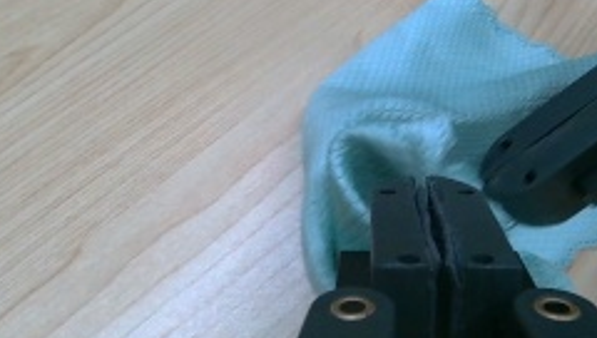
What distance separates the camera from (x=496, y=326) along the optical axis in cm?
7.4

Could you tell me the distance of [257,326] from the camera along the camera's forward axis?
6.37 inches

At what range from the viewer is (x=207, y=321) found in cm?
16.4

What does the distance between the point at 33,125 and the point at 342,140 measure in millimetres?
126

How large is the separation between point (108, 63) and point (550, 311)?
205 mm

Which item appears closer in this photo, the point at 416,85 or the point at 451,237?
the point at 451,237

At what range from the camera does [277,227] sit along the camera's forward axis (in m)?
0.180

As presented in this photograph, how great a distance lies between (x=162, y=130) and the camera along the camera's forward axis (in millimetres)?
207

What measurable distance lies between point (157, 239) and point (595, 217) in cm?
14.5

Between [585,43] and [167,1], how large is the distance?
18.2cm

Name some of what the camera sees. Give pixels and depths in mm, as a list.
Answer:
- cloth (401, 127): 159 mm

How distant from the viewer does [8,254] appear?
0.183 metres

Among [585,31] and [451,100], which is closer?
[451,100]

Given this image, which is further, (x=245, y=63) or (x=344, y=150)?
(x=245, y=63)

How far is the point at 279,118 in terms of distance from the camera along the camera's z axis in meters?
0.206

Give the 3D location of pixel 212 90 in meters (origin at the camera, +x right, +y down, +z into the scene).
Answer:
(-0.032, -0.030, 0.217)

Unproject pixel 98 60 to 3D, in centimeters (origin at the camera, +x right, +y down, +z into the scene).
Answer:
(-8.0, -4.3, 23.1)

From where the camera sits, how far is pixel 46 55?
235 mm
